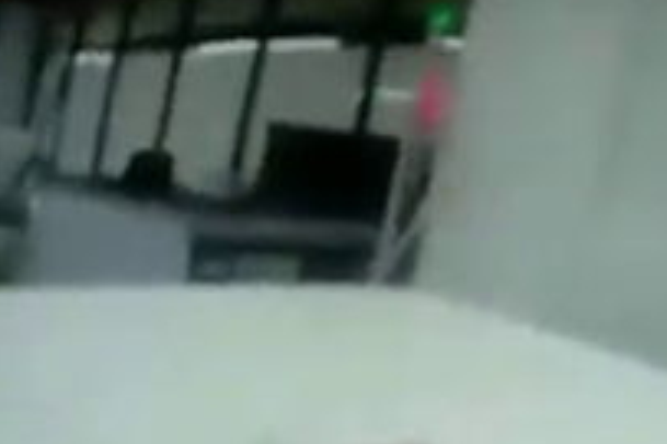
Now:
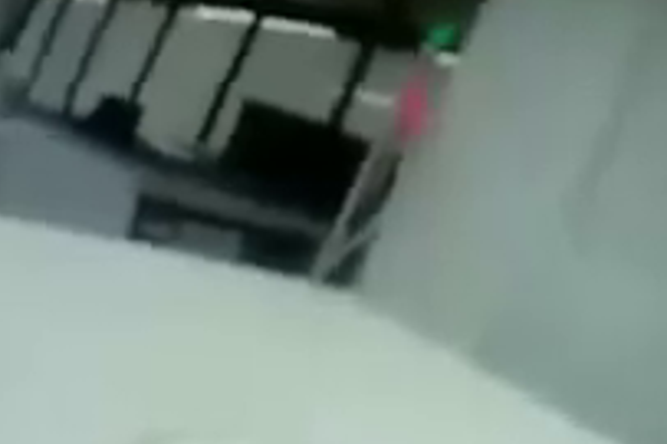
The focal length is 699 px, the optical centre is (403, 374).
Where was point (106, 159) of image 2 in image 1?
[154, 212]
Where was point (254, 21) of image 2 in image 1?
[259, 46]
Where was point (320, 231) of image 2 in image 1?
[371, 236]
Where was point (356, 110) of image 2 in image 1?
[379, 110]
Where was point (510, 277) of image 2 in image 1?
[563, 241]
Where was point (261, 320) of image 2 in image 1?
[336, 330]
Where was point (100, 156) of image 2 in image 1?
[147, 211]
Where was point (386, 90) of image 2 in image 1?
[403, 85]
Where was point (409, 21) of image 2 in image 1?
[406, 14]
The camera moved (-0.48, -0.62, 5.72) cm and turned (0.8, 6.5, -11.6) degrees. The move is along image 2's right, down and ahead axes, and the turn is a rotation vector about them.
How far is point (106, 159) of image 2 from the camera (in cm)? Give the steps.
In image 1: (154, 212)
Lens distortion: too large to triangulate
Depth: about 205.1 cm
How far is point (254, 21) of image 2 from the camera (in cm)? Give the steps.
In image 1: (259, 46)
Lens distortion: too large to triangulate
Depth: about 383.6 cm
